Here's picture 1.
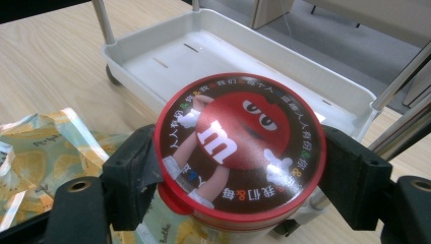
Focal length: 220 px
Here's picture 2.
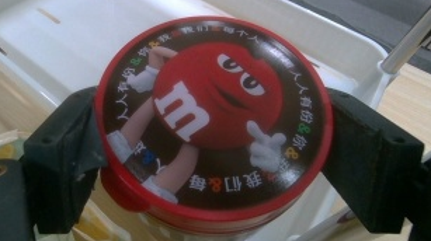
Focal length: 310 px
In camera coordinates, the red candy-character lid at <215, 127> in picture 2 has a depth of 7.7 cm.
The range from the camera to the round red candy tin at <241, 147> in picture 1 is 7.9 cm.
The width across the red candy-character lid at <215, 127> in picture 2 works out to 6.0 cm.
